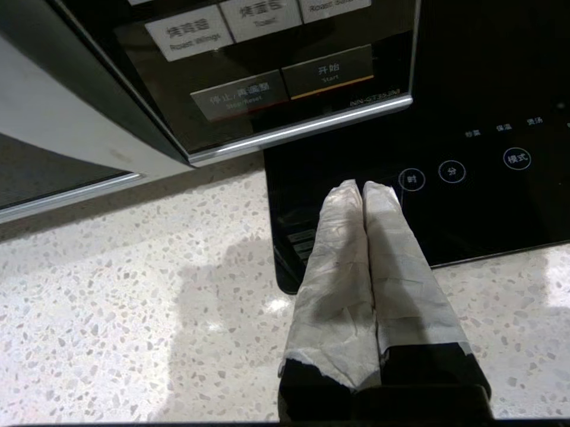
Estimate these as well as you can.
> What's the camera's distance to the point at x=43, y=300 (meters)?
~0.211 meters.
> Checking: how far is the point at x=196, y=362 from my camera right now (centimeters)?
~17.8 centimeters.
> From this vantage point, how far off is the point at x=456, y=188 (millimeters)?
~176 millimeters.
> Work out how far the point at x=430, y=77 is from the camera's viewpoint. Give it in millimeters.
~202 millimeters.
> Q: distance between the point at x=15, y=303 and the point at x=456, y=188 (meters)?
~0.232 meters.
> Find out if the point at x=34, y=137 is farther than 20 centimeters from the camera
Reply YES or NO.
NO.
